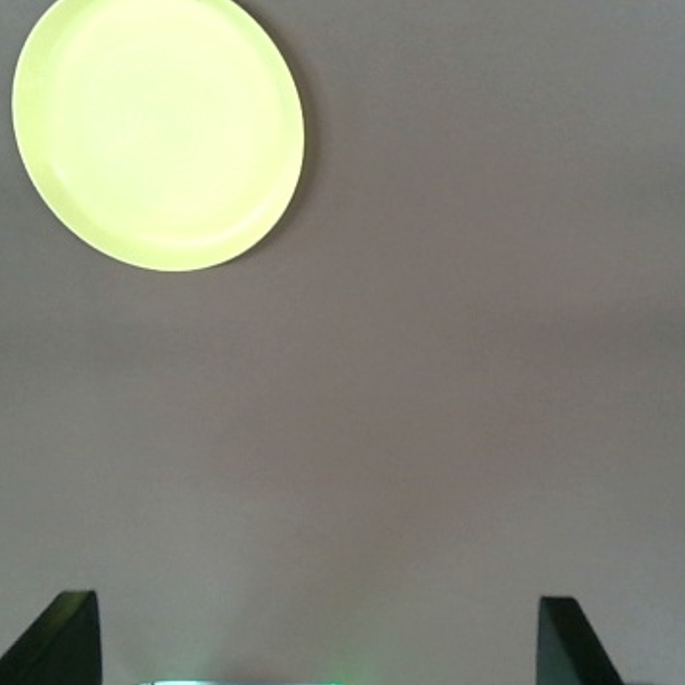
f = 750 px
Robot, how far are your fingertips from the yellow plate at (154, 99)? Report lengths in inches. Approx. 15.8 inches.
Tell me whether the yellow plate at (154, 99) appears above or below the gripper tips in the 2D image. Above.
